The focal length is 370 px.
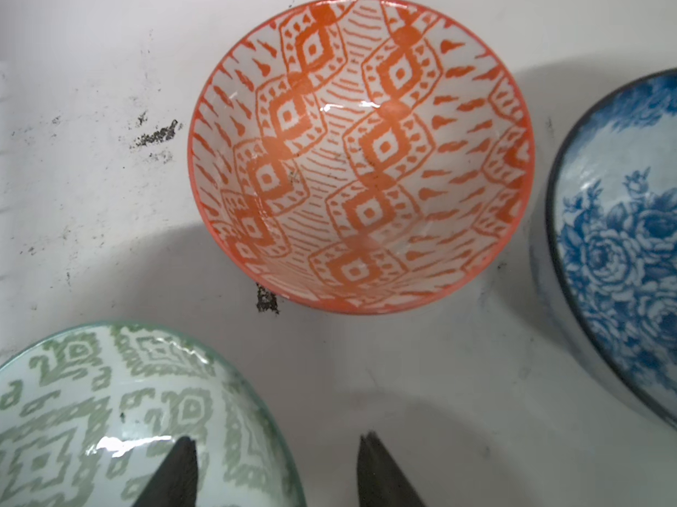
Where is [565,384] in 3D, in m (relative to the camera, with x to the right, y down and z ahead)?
(0.089, 0.049, 0.168)

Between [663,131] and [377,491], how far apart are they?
0.532 feet

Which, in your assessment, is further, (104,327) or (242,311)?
(242,311)

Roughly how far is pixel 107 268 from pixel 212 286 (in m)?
0.055

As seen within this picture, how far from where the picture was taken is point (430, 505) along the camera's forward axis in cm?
15.2

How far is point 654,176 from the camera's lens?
0.559 feet

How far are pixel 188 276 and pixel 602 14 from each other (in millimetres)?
254

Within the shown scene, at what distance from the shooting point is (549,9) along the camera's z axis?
221 millimetres

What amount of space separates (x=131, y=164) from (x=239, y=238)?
0.332ft

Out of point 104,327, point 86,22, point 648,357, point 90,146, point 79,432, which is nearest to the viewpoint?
point 104,327

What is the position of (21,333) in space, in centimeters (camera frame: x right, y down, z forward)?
(-15.3, 3.7, 15.6)

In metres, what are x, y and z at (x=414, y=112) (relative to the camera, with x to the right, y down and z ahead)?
(0.032, -0.059, 0.170)

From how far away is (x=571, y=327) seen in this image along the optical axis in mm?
122

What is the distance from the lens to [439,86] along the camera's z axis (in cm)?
15.8

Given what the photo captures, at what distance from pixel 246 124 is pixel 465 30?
89mm

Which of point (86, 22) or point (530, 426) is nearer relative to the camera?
point (530, 426)

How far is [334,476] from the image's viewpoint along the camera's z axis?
15.2 centimetres

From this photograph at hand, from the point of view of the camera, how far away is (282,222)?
0.164 meters

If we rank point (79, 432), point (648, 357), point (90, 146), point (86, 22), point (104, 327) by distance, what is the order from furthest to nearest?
point (86, 22)
point (90, 146)
point (648, 357)
point (79, 432)
point (104, 327)

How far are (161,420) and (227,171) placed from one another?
0.102 m

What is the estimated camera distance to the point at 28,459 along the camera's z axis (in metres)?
0.121

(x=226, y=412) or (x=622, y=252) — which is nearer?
(x=226, y=412)

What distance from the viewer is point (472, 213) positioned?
0.472ft
